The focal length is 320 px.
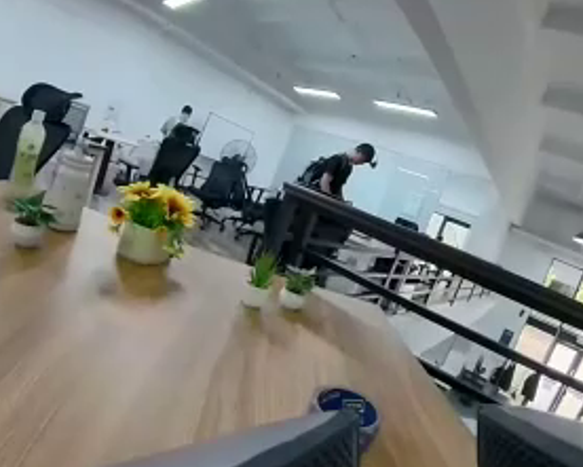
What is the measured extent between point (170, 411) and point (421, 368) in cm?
49.2

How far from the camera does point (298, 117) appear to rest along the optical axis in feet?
21.503

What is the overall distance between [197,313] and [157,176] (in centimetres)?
275.9

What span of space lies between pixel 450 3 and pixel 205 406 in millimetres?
2118

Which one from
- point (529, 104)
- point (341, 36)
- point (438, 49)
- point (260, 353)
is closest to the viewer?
point (260, 353)

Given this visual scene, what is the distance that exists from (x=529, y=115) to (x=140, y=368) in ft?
15.376

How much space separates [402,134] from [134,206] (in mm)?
5625

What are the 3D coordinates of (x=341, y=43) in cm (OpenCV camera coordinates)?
(60.6, -310.0, 488.4)

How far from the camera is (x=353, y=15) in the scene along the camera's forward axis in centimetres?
398.4

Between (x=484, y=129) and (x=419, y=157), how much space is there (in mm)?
2861

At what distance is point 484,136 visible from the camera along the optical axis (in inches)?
102.33

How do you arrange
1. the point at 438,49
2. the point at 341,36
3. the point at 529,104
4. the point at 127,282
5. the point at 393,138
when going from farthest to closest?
the point at 393,138, the point at 341,36, the point at 529,104, the point at 438,49, the point at 127,282

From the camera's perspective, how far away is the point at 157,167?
9.883 feet

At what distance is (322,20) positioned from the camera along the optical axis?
4458 millimetres

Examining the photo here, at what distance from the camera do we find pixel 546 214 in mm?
4549

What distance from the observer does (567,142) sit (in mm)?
3828

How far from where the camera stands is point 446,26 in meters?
1.551

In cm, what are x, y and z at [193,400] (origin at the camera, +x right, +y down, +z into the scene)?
(-12.5, 18.8, 36.5)

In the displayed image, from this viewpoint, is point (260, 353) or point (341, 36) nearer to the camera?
point (260, 353)

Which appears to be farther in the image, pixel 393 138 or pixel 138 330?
pixel 393 138

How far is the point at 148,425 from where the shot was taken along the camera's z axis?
30.7cm

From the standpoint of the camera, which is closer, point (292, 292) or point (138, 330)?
point (138, 330)

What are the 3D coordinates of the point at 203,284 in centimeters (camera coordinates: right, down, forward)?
(-19.3, 10.7, 72.9)
